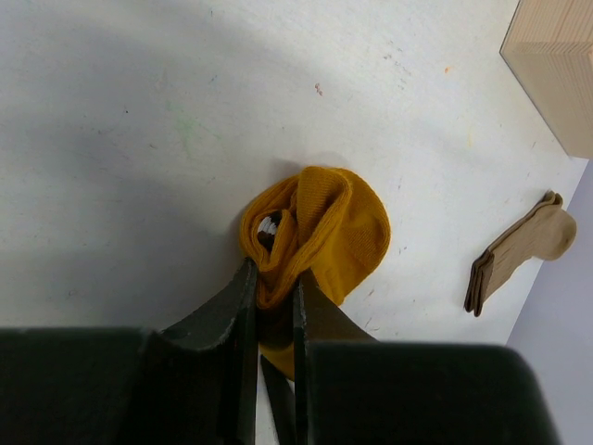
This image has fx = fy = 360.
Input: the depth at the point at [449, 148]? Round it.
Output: Around 0.26m.
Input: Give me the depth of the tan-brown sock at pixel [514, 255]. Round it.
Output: 0.43m, roughly.
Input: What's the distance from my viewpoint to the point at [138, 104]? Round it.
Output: About 0.11m from the camera.
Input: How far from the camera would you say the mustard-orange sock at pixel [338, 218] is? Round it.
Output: Its depth is about 0.14m.
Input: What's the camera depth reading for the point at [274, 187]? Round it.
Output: Looks like 0.16m.
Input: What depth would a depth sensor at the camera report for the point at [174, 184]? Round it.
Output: Estimated at 0.13m.
